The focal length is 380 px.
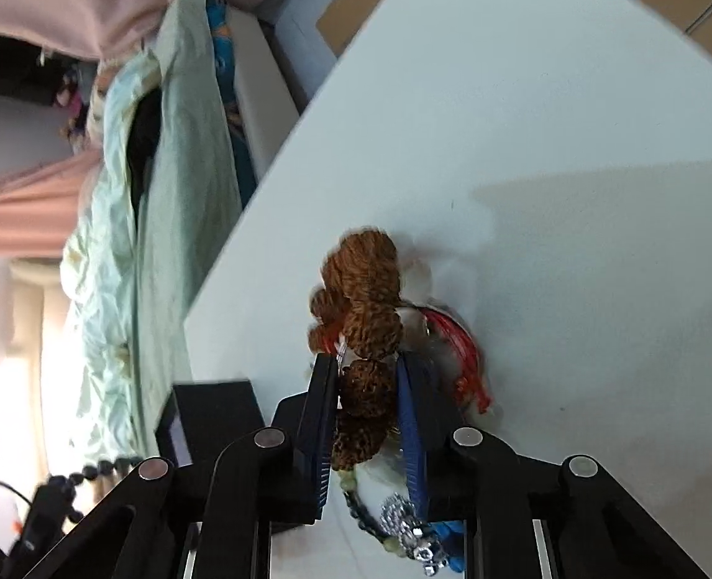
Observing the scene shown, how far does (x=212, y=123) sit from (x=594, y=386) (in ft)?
2.448

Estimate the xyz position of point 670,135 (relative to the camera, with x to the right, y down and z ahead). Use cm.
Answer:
(8.8, -4.1, 7.4)

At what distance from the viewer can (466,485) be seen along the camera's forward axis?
6.7 cm

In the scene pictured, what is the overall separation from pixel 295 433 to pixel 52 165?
2152 millimetres

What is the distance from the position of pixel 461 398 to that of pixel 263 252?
0.573 feet

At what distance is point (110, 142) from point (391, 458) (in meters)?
0.856

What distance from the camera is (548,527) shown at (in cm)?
5.8

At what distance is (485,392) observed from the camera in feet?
0.412

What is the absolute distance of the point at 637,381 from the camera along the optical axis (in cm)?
8.5

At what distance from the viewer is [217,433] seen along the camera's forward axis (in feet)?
0.749

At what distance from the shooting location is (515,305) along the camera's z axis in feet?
0.388

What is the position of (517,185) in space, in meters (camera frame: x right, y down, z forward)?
(0.054, -0.034, 0.117)

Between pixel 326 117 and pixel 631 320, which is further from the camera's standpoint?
pixel 326 117

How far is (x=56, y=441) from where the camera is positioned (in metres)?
1.194

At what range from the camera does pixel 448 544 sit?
0.393ft

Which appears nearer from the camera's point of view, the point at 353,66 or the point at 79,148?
the point at 353,66

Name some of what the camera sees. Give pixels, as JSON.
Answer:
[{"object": "brown bracelet", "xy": [366, 312]}]

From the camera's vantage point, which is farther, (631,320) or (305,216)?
(305,216)
